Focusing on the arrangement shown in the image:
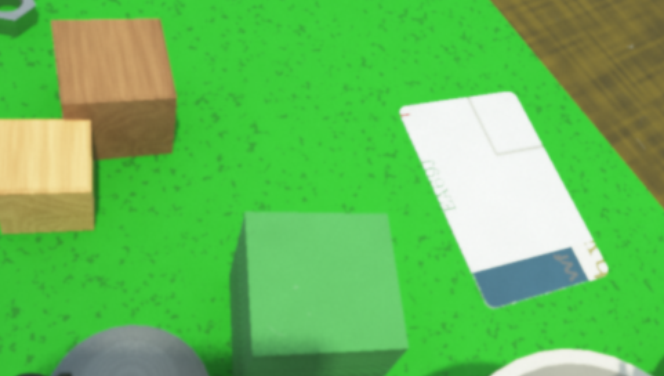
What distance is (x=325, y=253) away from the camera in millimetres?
205

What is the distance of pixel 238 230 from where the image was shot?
249mm

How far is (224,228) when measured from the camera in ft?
0.81

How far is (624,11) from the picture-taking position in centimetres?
35.7

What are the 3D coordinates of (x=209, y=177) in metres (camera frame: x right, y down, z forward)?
(-0.040, -0.003, 0.257)

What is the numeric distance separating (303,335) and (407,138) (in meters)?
0.11

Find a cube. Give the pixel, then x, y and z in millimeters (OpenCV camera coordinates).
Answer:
(314, 306), at (-4, 30, 197)

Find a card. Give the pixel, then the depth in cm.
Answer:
(501, 198), 27.8 cm

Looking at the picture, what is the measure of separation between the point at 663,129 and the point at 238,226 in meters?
0.19

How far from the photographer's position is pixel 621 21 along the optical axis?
1.157 feet

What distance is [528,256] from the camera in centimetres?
26.7

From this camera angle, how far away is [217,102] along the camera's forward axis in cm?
27.4

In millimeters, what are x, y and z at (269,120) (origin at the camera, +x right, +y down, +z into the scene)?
(-22, -24, 275)

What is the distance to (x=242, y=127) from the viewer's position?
270 mm
